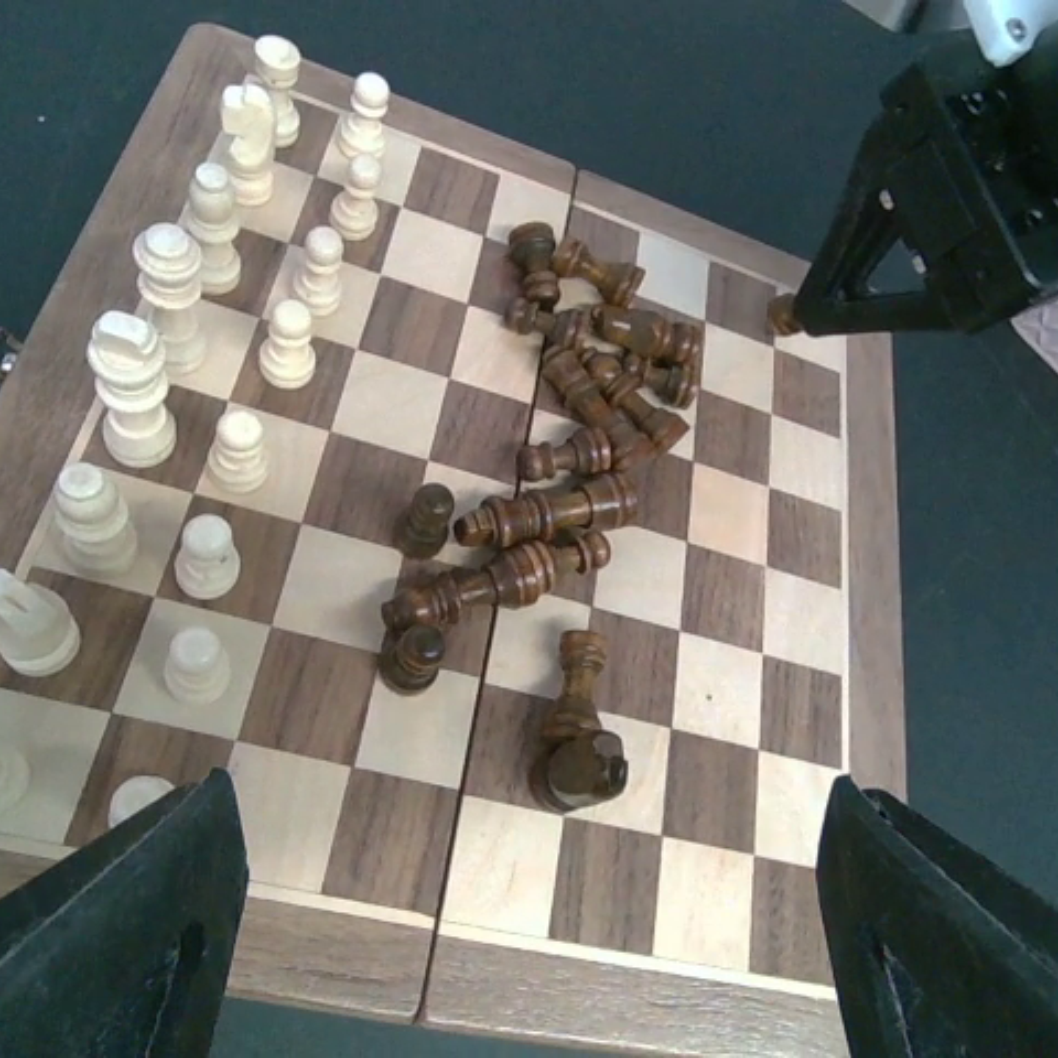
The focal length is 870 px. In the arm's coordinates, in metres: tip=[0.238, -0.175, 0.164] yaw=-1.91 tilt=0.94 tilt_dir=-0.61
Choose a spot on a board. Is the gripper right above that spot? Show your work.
Board: at (386, 814)
Where the gripper would land: (352, 893)
Error right in the image ≈ 0.007 m
Error up in the image ≈ 0.018 m
Image right, in the arm's axes = (cos(yaw), sin(yaw)) = (cos(-1.91), sin(-1.91)) = (-0.333, -0.943)
Image up, in the arm's axes = (-sin(yaw), cos(yaw)) = (0.943, -0.333)
Move = error right × image right + error up × image up = 0.007 × (-0.333, -0.943) + 0.018 × (0.943, -0.333) = (0.015, -0.013) m
Target = tip + move = (0.238, -0.175) + (0.015, -0.013) = (0.253, -0.188) m
Length of the move = √(0.015² + (-0.013)²) = 0.01985 m
Lined up (within 0.02 m)? 0.01985 < 0.02, so yes
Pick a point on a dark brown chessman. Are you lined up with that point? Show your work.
Dark brown chessman: at (523, 571)
Where the gripper would land: (352, 893)
Error right in the image ≈ 0.037 m
Error up in the image ≈ 0.082 m
Image right, in the arm's axes = (cos(yaw), sin(yaw)) = (cos(-1.91), sin(-1.91)) = (-0.333, -0.943)
Image up, in the arm's axes = (-sin(yaw), cos(yaw)) = (0.943, -0.333)
Move = error right × image right + error up × image up = 0.037 × (-0.333, -0.943) + 0.082 × (0.943, -0.333) = (0.065, -0.062) m
Target = tip + move = (0.238, -0.175) + (0.065, -0.062) = (0.303, -0.237) m
Length of the move = √(0.065² + (-0.062)²) = 0.090 m
Lined up (within 0.02 m)? 0.090 ≥ 0.02, so no
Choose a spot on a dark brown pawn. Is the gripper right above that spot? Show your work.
Dark brown pawn: at (618, 281)
Where the gripper would land: (352, 893)
Error right in the image ≈ 0.069 m
Error up in the image ≈ 0.193 m
Image right, in the arm's axes = (cos(yaw), sin(yaw)) = (cos(-1.91), sin(-1.91)) = (-0.333, -0.943)
Image up, in the arm's axes = (-sin(yaw), cos(yaw)) = (0.943, -0.333)
Move = error right × image right + error up × image up = 0.069 × (-0.333, -0.943) + 0.193 × (0.943, -0.333) = (0.159, -0.129) m
Target = tip + move = (0.238, -0.175) + (0.159, -0.129) = (0.397, -0.304) m
Length of the move = √(0.159² + (-0.129)²) = 0.205 m
Lined up (within 0.02 m)? 0.205 ≥ 0.02, so no
